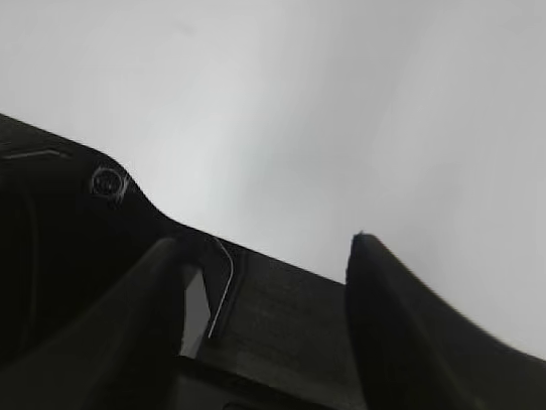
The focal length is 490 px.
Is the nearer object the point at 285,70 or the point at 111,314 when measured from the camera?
the point at 111,314

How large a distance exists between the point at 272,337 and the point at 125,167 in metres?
0.898

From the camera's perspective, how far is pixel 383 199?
0.308 meters

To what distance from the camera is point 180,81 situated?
0.299 metres

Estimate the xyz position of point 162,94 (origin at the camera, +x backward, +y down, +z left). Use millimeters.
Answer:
(-300, -68, 68)

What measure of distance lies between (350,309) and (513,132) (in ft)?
0.769

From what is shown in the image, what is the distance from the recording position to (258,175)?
0.307m

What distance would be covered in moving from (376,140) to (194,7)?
137 millimetres

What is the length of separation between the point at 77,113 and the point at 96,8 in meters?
0.064

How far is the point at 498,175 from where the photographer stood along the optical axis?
0.306 m

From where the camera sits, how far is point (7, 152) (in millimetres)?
930

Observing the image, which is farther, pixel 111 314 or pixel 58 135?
pixel 58 135

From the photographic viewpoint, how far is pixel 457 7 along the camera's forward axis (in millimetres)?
292

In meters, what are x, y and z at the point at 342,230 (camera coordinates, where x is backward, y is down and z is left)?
(-0.311, 0.016, -0.043)

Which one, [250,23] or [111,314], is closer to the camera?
[111,314]

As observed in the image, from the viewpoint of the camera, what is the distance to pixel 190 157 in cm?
30.5

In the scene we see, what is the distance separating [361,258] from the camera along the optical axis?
0.106 m

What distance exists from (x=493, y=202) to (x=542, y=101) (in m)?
0.068

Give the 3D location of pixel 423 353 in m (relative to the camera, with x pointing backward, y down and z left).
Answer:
(-0.075, 0.022, -0.022)

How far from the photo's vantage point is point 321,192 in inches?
12.11
